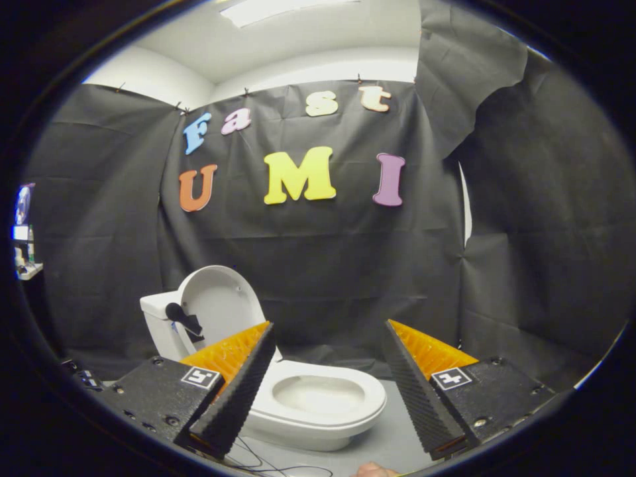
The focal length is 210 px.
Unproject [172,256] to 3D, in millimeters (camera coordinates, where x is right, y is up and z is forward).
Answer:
(-1024, -140, 1233)

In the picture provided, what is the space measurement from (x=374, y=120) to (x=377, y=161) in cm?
31.4

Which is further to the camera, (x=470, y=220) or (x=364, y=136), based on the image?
(x=364, y=136)

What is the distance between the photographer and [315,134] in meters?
1.067

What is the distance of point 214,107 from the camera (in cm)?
119.9

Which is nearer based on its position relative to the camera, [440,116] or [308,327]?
[440,116]

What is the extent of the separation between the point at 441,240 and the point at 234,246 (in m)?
1.101

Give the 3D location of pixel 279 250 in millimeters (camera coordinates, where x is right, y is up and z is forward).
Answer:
(-205, -75, 1135)

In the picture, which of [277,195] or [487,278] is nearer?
[487,278]

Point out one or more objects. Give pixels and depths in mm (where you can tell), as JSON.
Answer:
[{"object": "black knob handle", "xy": [181, 317], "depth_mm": 394}, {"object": "small white toilet", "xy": [307, 411]}]

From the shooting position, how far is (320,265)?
3.633ft

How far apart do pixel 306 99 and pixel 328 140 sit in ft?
1.419

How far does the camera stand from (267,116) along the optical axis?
1.119 metres

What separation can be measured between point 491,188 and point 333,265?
2.781ft

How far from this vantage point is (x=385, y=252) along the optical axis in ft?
3.399

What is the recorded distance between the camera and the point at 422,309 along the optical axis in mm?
948

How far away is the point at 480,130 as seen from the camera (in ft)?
1.499

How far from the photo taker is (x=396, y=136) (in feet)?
3.148
